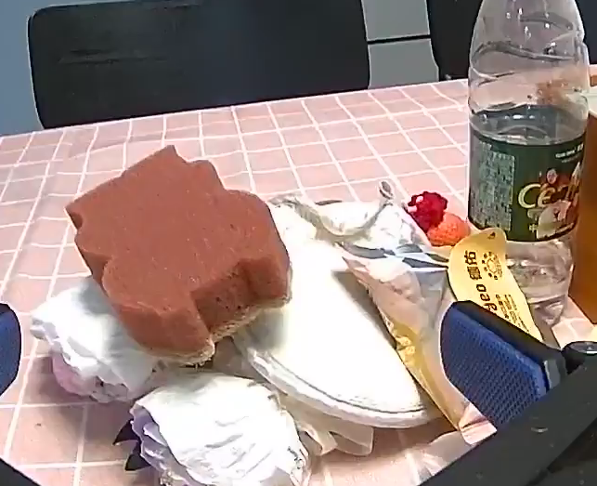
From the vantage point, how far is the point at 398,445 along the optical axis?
1.055 feet

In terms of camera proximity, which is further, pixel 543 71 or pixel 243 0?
pixel 243 0

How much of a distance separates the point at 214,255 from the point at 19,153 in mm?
496

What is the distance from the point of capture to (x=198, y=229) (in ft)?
0.985

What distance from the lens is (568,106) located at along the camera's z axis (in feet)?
1.052

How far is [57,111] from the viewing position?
789 millimetres

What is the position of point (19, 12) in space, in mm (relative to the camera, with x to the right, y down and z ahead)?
(-821, -670, 1860)

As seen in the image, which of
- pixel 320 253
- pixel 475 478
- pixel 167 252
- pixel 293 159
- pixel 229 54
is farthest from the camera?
pixel 229 54

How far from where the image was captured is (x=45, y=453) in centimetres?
32.3

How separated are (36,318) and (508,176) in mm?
249

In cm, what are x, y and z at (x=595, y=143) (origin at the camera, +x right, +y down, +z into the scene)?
(16.3, -4.9, 35.3)

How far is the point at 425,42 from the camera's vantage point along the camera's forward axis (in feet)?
7.146

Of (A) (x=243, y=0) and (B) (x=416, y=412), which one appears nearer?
(B) (x=416, y=412)

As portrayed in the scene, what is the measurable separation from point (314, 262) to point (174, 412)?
116 mm

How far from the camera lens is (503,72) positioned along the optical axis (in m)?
0.322

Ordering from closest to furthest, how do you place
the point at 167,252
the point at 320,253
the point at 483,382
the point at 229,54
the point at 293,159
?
the point at 483,382 → the point at 167,252 → the point at 320,253 → the point at 293,159 → the point at 229,54

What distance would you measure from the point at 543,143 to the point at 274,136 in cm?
38.7

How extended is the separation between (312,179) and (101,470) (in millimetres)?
339

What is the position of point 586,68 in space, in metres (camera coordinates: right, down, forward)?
(0.146, -0.083, 0.321)

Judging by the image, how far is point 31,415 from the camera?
347 mm

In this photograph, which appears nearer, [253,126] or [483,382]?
[483,382]

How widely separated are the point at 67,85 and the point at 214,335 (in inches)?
23.57

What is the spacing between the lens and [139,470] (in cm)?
31.5
